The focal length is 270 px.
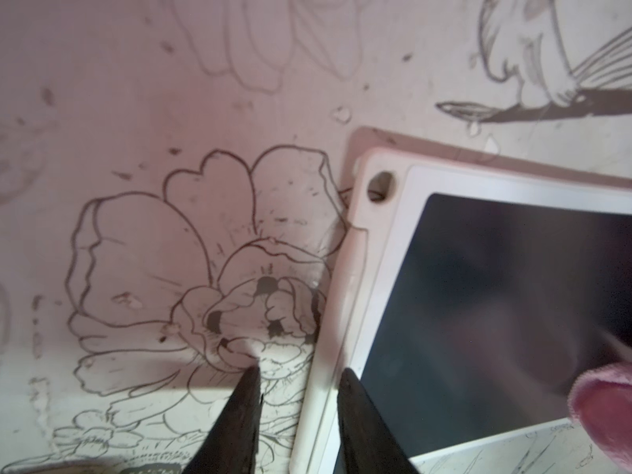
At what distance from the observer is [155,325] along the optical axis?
76 mm

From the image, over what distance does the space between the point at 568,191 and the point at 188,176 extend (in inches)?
4.57

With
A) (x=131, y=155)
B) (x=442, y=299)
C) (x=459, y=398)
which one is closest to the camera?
(x=131, y=155)

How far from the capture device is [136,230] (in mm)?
63

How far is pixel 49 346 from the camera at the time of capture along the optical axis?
0.069 m

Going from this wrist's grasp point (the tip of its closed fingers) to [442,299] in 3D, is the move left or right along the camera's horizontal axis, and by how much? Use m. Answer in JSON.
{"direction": "right", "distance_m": 0.051}

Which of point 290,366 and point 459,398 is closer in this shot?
point 290,366

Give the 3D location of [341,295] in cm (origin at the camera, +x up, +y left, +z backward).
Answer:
(-1.7, -0.7, -8.3)

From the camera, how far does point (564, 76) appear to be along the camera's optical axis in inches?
3.06

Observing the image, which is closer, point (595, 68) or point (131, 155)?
point (131, 155)

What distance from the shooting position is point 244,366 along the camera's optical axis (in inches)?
3.65

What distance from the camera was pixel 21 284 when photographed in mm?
60

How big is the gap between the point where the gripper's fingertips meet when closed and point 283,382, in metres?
0.010

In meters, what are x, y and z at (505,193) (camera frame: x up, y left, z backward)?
(0.012, -0.057, -0.083)

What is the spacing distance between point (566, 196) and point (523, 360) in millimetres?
86

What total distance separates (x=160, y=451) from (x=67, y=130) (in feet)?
0.361

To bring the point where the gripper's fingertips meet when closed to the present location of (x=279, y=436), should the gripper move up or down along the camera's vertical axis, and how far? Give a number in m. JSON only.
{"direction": "down", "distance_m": 0.033}

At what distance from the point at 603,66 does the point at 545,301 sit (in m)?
0.081

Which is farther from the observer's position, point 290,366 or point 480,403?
point 480,403

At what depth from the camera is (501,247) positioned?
9.5cm

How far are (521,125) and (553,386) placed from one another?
159 millimetres

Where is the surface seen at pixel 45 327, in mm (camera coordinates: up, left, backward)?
(-23, 72, -67)

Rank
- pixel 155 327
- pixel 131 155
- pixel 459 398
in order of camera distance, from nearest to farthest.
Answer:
pixel 131 155
pixel 155 327
pixel 459 398

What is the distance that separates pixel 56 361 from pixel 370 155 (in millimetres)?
102

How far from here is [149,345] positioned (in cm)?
7.8

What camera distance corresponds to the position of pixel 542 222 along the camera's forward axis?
0.095m

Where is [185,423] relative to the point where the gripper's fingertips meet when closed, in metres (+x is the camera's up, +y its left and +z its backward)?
(-0.016, 0.043, -0.001)
